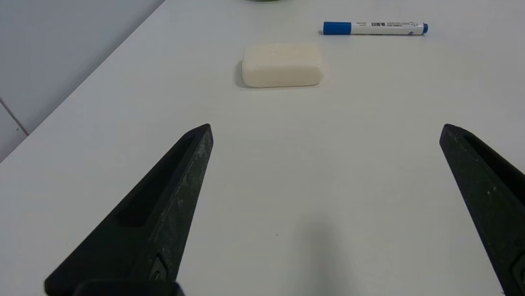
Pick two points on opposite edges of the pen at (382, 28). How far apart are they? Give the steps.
True size ≈ 14.3 cm
Opposite edges: (322, 28), (427, 28)
Size in the image = 427 - 322 = 105 px
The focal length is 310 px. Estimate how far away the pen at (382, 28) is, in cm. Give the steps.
Depth = focal length * true size / size in the image = 310 * 14.3 / 105 = 42.2 cm
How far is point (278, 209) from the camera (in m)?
0.214
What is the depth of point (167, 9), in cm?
53.0
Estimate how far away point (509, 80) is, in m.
0.342
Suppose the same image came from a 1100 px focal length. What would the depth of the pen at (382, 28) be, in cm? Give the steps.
Depth = focal length * true size / size in the image = 1100 * 14.3 / 105 = 149.8 cm
